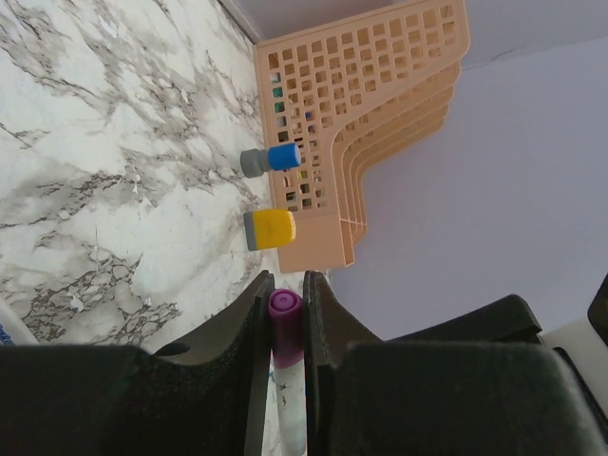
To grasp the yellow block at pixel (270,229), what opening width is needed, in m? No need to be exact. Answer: I'd say 0.05 m.
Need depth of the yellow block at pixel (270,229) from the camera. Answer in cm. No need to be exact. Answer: Roughly 40 cm from the viewpoint.
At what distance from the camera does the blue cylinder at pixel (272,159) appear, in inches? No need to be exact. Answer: About 16 in from the camera.
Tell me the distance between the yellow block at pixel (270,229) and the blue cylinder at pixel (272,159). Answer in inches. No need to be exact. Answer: Roughly 3 in in a straight line.
